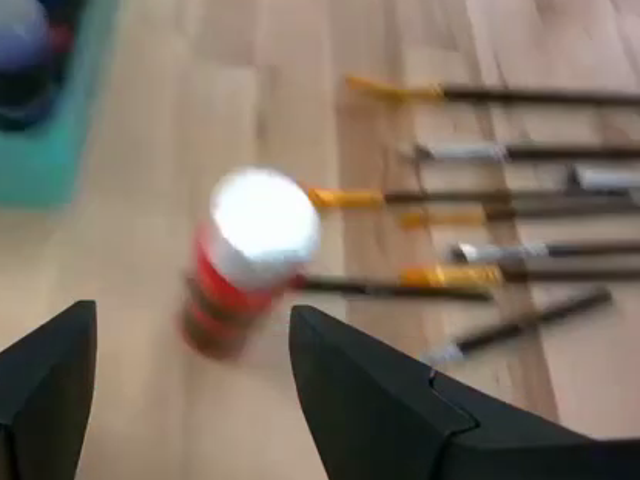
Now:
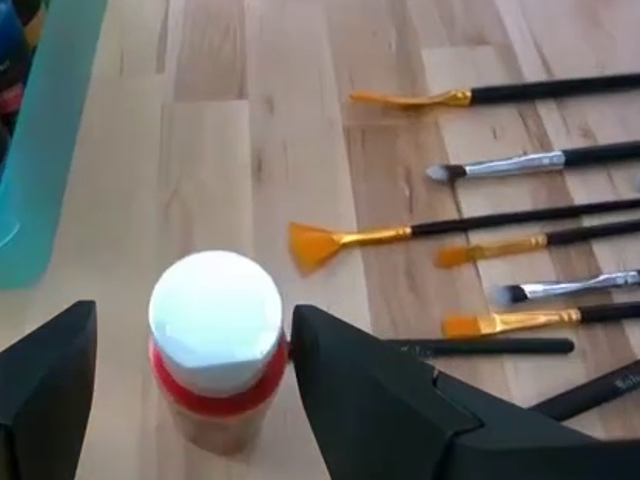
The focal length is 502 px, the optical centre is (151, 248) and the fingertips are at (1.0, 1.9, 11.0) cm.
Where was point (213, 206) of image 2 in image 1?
[219, 153]
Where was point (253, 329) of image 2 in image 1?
[291, 242]
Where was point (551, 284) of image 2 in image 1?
[484, 251]
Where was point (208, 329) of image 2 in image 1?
[257, 238]
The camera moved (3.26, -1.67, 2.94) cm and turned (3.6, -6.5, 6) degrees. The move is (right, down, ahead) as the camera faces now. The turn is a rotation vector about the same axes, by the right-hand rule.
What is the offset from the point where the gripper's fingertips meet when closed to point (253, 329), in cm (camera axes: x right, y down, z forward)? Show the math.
Same point in image 1: (291, 242)
Lens distortion: small
Without the rotation = (291, 242) rotated by (-3.6, 6.5, -6) degrees = (355, 256)
Parallax in x = 355 − 253 = 102 px
Pixels from centre = 355 − 151 = 204 px
Depth = (focal length × move right − pixels from centre × move ahead) ÷ parallax = (502 × 3.26 − 204 × 2.94) ÷ 102 = (1636.52 − 599.76) ÷ 102 = 1036.76 ÷ 102 = 10.2 cm
Right of the camera = (x − centre x) × depth ÷ focal length = (253 − 151) × 10.2 ÷ 502 = 2.1 cm
Down from the camera = (y − centre y) × depth ÷ focal length = (329 − 248) × 10.2 ÷ 502 = 1.6 cm
From the fingertips = (right, down, depth) − fingertips = (2.1, 1.6, 10.2) − (1.0, 1.9, 11.0) = (1.1, -0.3, -0.8) cm
Between the fingers? yes
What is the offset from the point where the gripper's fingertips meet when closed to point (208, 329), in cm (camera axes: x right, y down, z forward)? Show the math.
Same point in image 1: (257, 238)
Lens distortion: small
Without the rotation = (257, 238) rotated by (-3.6, 6.5, -6) degrees = (318, 255)
Parallax in x = 318 − 208 = 110 px
Pixels from centre = 318 − 151 = 167 px
Depth = (focal length × move right − pixels from centre × move ahead) ÷ parallax = (502 × 3.26 − 167 × 2.94) ÷ 110 = (1636.52 − 490.98) ÷ 110 = 1145.54 ÷ 110 = 10.4 cm
Right of the camera = (x − centre x) × depth ÷ focal length = (208 − 151) × 10.4 ÷ 502 = 1.2 cm
Down from the camera = (y − centre y) × depth ÷ focal length = (329 − 248) × 10.4 ÷ 502 = 1.7 cm
From the fingertips = (right, down, depth) − fingertips = (1.2, 1.7, 10.4) − (1.0, 1.9, 11.0) = (0.2, -0.2, -0.6) cm
Between the fingers? yes
